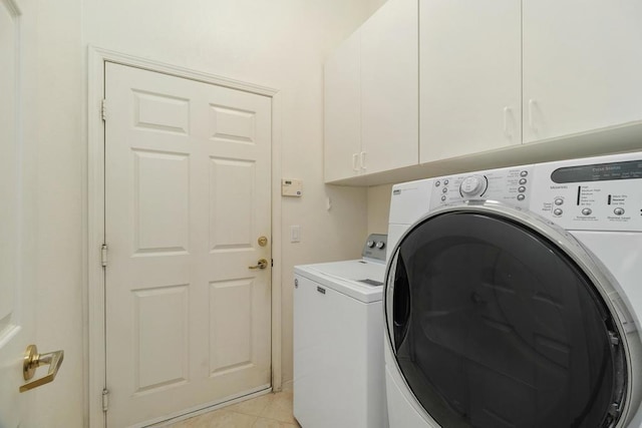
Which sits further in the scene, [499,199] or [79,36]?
[79,36]

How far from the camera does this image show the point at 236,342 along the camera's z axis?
1803 mm

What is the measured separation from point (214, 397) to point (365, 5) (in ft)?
9.87

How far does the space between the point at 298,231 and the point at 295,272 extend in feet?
1.66

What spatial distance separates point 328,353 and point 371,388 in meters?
0.25

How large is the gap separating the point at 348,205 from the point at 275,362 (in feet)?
3.95

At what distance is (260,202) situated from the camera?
1877 mm

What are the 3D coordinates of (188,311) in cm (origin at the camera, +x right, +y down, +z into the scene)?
(-77, 57, 167)

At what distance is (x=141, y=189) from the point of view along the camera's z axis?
61.1 inches

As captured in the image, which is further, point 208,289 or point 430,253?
point 208,289

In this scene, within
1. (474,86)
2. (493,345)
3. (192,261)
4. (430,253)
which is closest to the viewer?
(493,345)

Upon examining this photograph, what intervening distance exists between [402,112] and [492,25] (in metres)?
0.48

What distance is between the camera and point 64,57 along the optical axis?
1.38m

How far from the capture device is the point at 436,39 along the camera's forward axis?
127 centimetres

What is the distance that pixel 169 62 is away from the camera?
1.62 metres

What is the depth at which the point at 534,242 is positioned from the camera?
62 centimetres

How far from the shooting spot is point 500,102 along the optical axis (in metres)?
1.06

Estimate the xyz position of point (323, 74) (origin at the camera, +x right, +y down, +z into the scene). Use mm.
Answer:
(18, -1015, 2090)

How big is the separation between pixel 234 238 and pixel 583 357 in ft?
5.36

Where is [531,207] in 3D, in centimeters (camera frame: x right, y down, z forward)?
(48, -1, 65)

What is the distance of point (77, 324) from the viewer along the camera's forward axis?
141 centimetres

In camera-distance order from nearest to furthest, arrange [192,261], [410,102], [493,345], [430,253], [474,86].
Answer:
[493,345] < [430,253] < [474,86] < [410,102] < [192,261]

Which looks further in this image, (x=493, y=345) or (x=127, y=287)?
(x=127, y=287)
